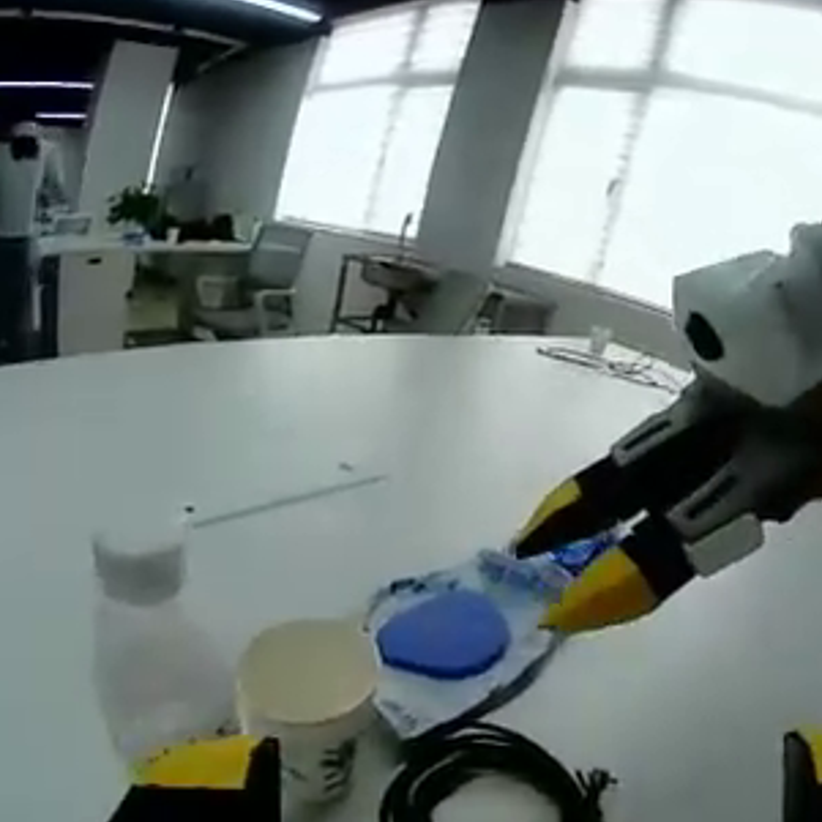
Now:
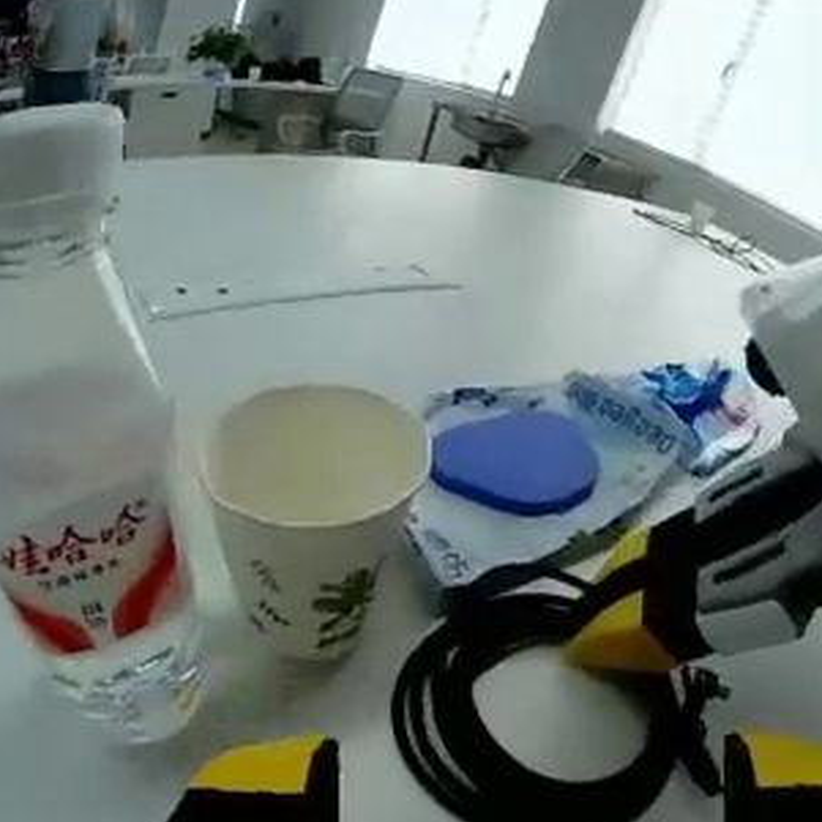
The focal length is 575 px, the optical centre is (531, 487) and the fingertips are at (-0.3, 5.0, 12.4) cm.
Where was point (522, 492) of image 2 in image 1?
[451, 661]
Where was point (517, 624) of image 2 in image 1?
[458, 758]
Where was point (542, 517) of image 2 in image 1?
[468, 678]
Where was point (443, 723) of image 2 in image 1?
out of view
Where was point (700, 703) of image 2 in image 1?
[597, 794]
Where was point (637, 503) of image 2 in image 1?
[541, 655]
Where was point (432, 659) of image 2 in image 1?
[401, 794]
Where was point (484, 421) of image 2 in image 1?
[416, 607]
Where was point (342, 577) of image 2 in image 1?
[336, 745]
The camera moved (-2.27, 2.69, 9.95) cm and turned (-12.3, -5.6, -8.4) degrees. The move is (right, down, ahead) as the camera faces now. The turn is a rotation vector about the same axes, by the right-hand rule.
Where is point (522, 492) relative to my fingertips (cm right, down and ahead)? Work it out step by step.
Match in image 1: (451, 661)
Lens distortion: too large to triangulate
Depth by eye ≈ 29.2 cm
Right of the camera = (x − centre x) × depth ÷ focal length = (522 − 531) × 29.2 ÷ 575 = -0.5 cm
Down from the camera = (y − centre y) × depth ÷ focal length = (492 − 487) × 29.2 ÷ 575 = 0.3 cm
From the fingertips = (right, down, depth) − fingertips = (-0.5, 0.3, 29.2) − (-0.3, 5.0, 12.4) = (-0.2, -4.7, 16.8) cm
Would closing now pinch that exact spot? no
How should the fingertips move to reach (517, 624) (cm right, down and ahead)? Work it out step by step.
Match in image 1: (458, 758)
Lens distortion: too large to triangulate
Depth by eye ≈ 23.3 cm
Right of the camera = (x − centre x) × depth ÷ focal length = (517 − 531) × 23.3 ÷ 575 = -0.6 cm
Down from the camera = (y − centre y) × depth ÷ focal length = (624 − 487) × 23.3 ÷ 575 = 5.6 cm
From the fingertips = (right, down, depth) − fingertips = (-0.6, 5.6, 23.3) − (-0.3, 5.0, 12.4) = (-0.3, 0.6, 10.9) cm
Would closing now pinch that exact spot? no
